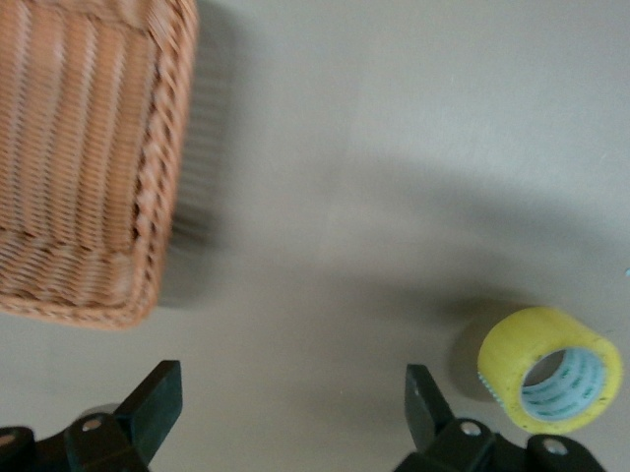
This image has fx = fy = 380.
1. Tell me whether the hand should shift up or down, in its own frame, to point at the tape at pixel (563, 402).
down
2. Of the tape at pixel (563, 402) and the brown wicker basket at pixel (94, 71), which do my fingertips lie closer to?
the brown wicker basket
